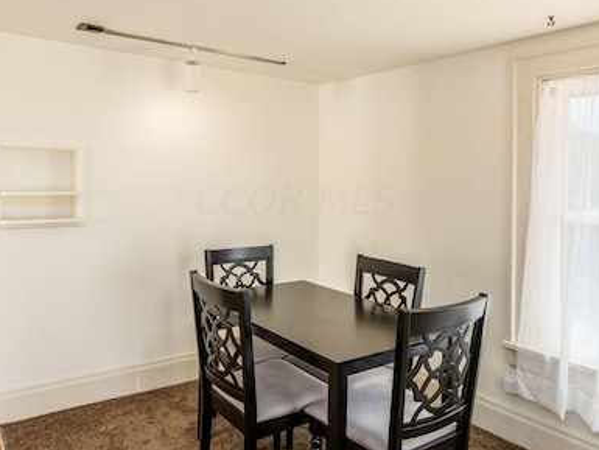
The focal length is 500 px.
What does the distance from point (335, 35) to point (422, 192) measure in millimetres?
1180

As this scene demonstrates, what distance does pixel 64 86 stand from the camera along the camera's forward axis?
2.93 m

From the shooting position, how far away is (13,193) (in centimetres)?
276

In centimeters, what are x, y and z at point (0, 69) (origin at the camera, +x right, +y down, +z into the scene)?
(-167, -87, 271)

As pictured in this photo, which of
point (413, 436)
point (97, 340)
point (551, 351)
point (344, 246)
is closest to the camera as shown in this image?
point (413, 436)

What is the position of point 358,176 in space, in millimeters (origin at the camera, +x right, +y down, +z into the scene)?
(447, -372, 3778)

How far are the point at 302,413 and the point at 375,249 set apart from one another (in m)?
1.72

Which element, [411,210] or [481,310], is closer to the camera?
[481,310]

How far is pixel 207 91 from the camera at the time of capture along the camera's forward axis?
137 inches

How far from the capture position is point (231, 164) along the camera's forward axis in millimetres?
3649

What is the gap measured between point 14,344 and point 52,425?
0.51 meters

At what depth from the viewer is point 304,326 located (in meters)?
2.24

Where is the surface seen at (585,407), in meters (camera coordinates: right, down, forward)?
(1.38, 0.87, 2.47)

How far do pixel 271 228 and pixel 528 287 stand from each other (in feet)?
6.30

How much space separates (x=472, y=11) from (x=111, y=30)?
186 cm

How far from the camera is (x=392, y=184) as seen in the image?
3482 millimetres

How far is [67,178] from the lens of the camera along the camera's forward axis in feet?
10.1

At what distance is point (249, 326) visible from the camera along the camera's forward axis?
195cm

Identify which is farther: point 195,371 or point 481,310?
point 195,371

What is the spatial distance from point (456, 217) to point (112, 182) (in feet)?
7.10

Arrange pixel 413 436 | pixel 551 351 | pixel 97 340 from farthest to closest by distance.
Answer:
pixel 97 340 → pixel 551 351 → pixel 413 436

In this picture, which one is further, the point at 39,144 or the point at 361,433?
the point at 39,144

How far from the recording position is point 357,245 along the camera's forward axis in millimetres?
3832
